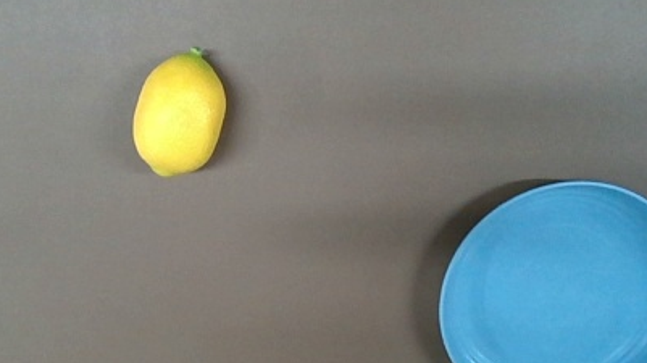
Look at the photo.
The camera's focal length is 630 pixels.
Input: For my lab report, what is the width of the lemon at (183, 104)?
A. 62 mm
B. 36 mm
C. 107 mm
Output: A.
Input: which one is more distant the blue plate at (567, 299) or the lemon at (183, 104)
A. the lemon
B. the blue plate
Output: B.
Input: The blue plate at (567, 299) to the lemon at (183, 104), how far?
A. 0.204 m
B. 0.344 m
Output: B.
